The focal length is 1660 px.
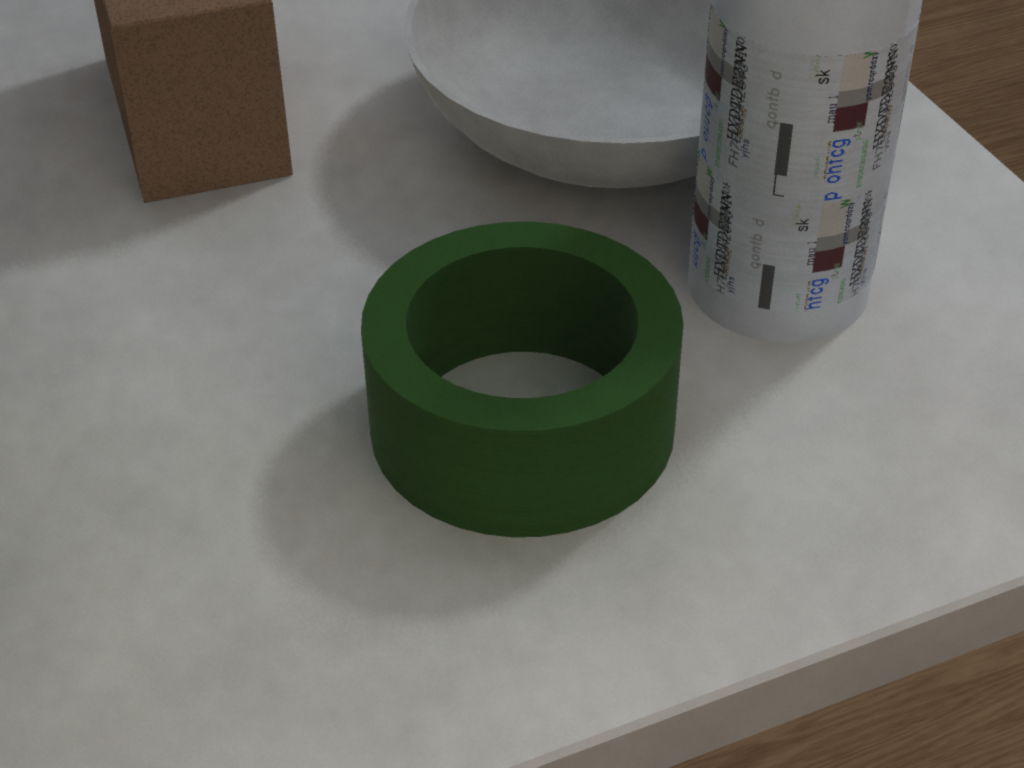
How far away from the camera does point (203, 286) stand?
0.631 m

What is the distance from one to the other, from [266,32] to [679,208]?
17.6 cm

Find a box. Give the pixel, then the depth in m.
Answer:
(197, 92), 0.644 m

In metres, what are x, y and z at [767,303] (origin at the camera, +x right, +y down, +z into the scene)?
(0.091, -0.029, 0.594)

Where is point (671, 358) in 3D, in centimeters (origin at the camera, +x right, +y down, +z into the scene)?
(5.1, -0.8, 52.7)

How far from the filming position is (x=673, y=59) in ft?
2.405

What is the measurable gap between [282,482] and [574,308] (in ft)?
0.388

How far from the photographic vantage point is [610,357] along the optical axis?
582 millimetres

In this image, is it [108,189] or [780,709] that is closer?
[780,709]

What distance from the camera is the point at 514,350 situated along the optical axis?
60.1 cm

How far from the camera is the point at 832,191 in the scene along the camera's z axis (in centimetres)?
56.0

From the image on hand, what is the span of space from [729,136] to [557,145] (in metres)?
0.081

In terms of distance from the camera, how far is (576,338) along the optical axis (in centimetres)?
59.0

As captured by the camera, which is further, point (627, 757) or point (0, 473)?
point (0, 473)

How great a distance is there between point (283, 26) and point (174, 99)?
14.2cm

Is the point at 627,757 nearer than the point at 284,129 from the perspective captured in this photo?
Yes

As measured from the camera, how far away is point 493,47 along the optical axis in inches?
28.53

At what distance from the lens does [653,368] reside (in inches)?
20.60
